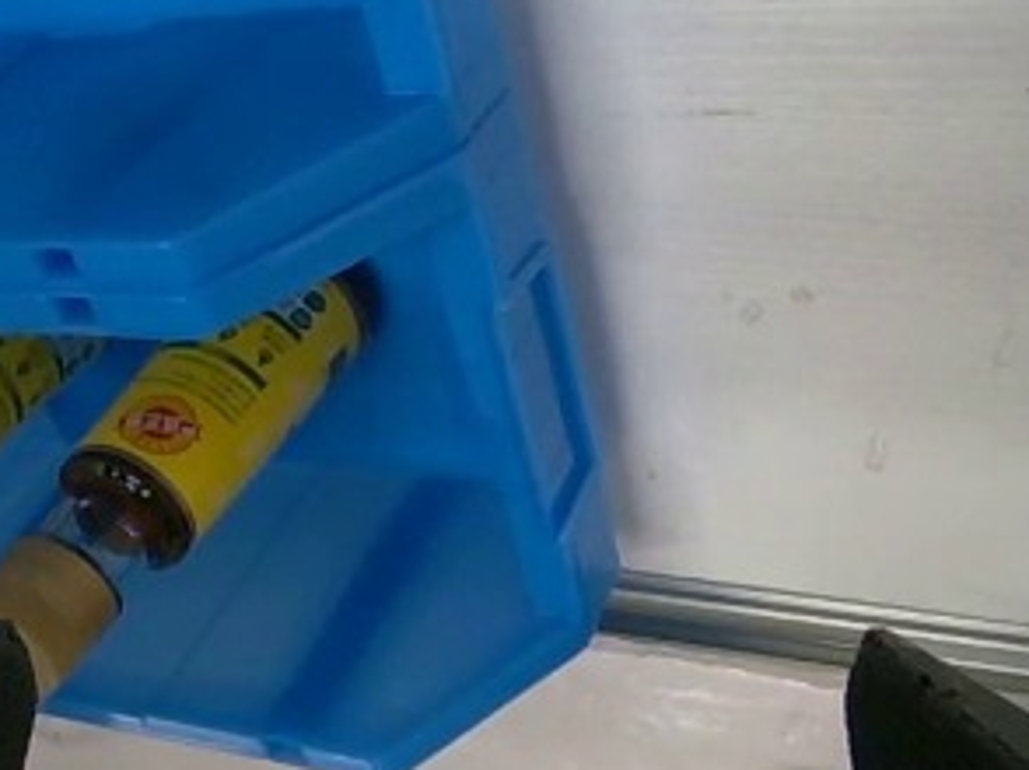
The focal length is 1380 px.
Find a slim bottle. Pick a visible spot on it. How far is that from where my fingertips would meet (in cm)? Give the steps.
Where the fingertips would meet: pixel (436, 653), depth ≈ 14.9 cm
Slim bottle: pixel (194, 428), depth ≈ 33.4 cm
Forward = object depth − fingertip depth = 33.4 − 14.9 = 18.5 cm
Right of the fingertips ≈ -6.7 cm
Down from the fingertips ≈ -3.4 cm
Straight-line distance = √(forward² + right² + down²) = √(18.5² + (-6.7)² + (-3.4)²) = 20.0 cm
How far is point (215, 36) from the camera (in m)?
0.344
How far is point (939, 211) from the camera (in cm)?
31.7
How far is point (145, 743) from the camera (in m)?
0.638
